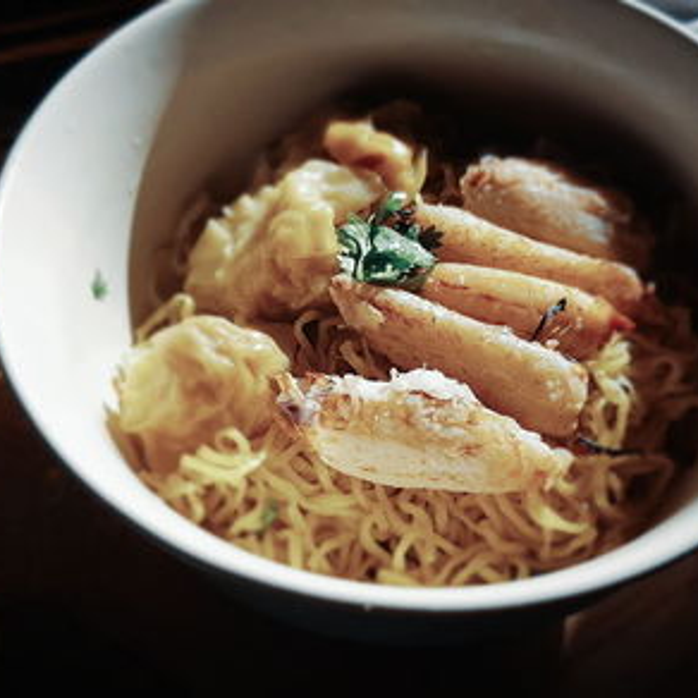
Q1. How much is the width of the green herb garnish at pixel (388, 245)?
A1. around 19 mm

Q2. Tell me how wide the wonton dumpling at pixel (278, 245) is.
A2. around 29 mm

